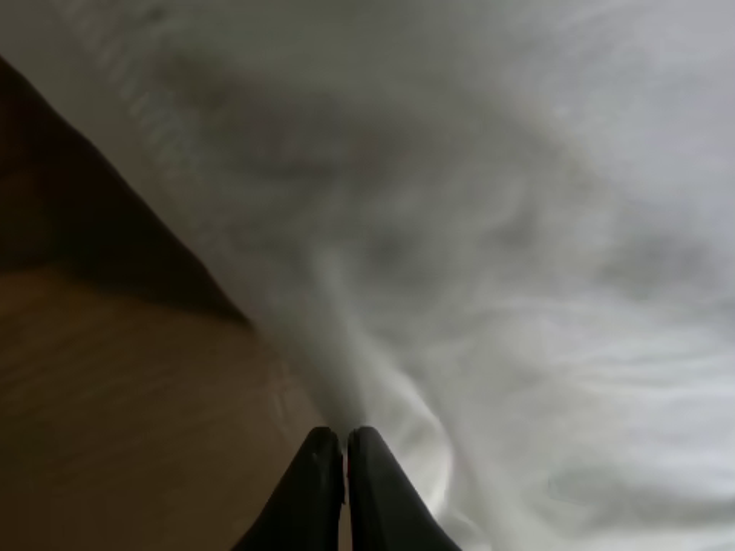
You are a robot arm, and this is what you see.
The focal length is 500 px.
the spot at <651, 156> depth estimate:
0.106 metres
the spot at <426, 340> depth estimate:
0.117 metres
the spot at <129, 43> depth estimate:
0.088 metres
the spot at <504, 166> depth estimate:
0.104 metres
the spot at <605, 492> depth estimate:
0.138 metres
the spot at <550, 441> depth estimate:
0.132 metres
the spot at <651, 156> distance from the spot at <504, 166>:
0.032 metres
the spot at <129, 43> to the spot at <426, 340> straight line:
0.086 metres
